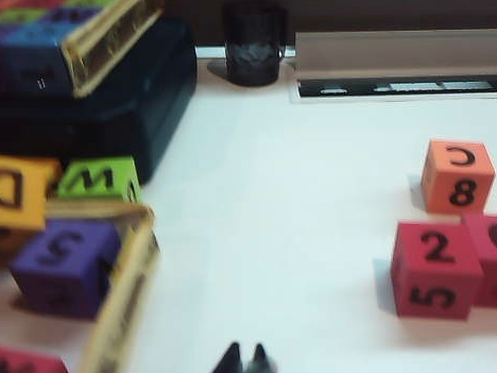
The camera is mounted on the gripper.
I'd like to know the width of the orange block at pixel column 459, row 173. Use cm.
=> 6.4 centimeters
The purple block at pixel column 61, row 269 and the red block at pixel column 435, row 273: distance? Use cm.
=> 25.0 centimeters
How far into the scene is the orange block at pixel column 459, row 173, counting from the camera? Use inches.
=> 16.7 inches
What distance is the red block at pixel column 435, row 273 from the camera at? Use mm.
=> 326 millimeters
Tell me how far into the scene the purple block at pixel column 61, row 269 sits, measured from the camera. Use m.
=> 0.320 meters
